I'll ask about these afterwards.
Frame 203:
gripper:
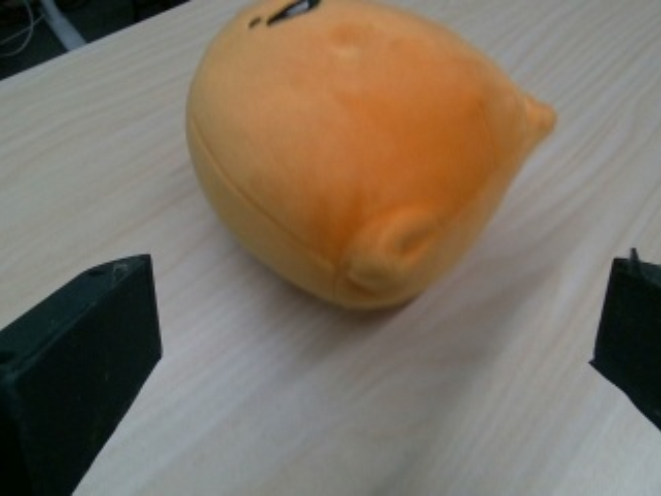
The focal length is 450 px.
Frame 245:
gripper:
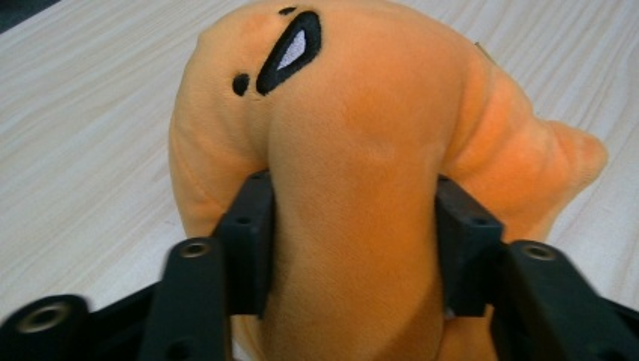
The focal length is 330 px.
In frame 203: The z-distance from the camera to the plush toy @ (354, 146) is 0.138 m.
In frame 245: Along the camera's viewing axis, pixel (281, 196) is 0.086 m out.
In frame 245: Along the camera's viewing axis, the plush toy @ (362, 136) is 0.079 m out.
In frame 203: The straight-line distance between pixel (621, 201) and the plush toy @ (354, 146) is 0.170 m.
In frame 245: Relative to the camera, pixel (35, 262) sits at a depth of 0.156 m.
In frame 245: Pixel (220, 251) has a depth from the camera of 0.068 m.
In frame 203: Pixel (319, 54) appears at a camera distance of 0.148 m.
